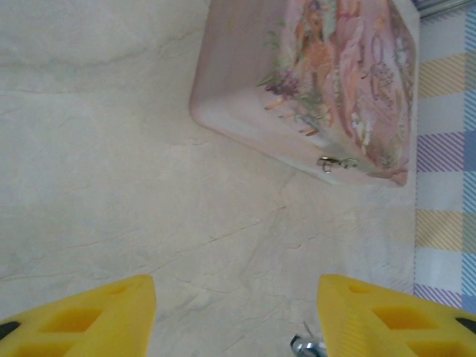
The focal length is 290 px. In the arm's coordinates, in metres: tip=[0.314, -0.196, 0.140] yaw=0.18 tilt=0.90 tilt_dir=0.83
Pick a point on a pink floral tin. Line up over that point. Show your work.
Pink floral tin: pixel (245, 82)
Spot straight below the gripper: (94, 243)
Gap right in the picture ≈ 0.061 m
Gap up in the picture ≈ 0.097 m
Picture right, in the arm's axes = (cos(yaw), sin(yaw)) = (cos(0.18), sin(0.18)) = (0.984, 0.179)
Picture up, in the arm's axes = (-sin(yaw), cos(yaw)) = (-0.179, 0.984)
Move = gap right * picture right + gap up * picture up = 0.061 * (0.984, 0.179) + 0.097 * (-0.179, 0.984) = (0.043, 0.106) m
Target = tip + move = (0.314, -0.196) + (0.043, 0.106) = (0.357, -0.090) m
Length of the move = sqrt(0.043^2 + 0.106^2) = 0.114 m
Lined up before the move (within 0.02 m)? 0.114 >= 0.02, so no
